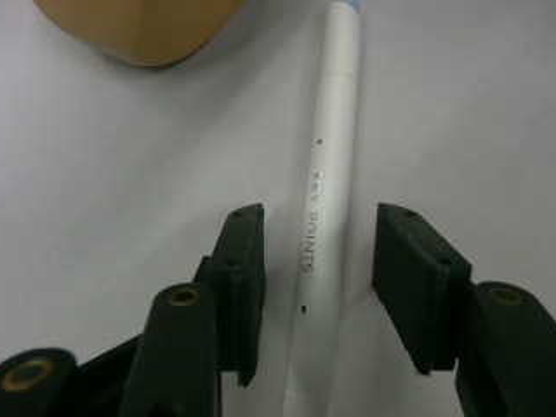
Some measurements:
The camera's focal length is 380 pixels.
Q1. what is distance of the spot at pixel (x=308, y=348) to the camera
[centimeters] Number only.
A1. 9.8

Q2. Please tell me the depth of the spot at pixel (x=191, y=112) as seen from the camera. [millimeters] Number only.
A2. 124

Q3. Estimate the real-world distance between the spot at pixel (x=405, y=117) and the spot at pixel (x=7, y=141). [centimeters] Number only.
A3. 12.9

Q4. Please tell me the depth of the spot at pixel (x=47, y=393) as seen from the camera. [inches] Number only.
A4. 2.0

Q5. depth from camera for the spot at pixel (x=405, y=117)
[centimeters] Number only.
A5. 12.3

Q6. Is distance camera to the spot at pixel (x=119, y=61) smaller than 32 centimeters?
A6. Yes

